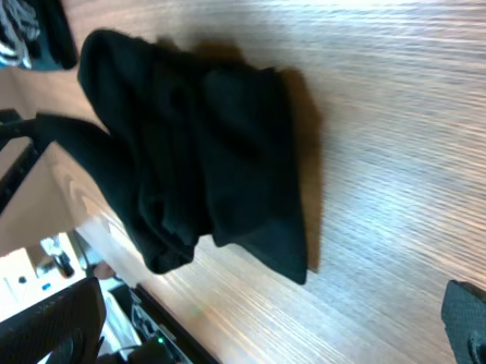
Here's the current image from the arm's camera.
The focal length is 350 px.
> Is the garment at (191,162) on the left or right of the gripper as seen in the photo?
left
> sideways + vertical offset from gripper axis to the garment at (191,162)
5.9 centimetres to the left, then 2.2 centimetres down
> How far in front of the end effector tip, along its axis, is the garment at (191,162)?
roughly 13.8 centimetres
